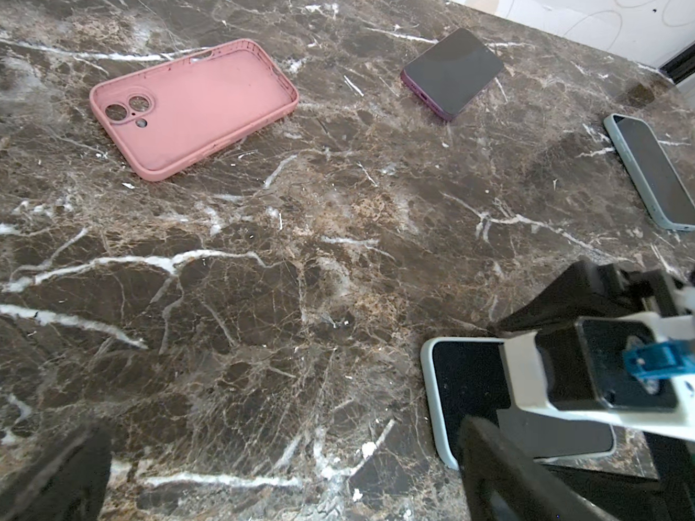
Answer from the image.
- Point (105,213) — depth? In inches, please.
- 7.6 inches
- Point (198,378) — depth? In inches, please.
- 7.4 inches
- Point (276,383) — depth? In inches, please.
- 8.2 inches
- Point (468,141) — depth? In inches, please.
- 14.9 inches
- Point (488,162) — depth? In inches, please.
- 14.9 inches
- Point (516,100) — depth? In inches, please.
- 17.7 inches
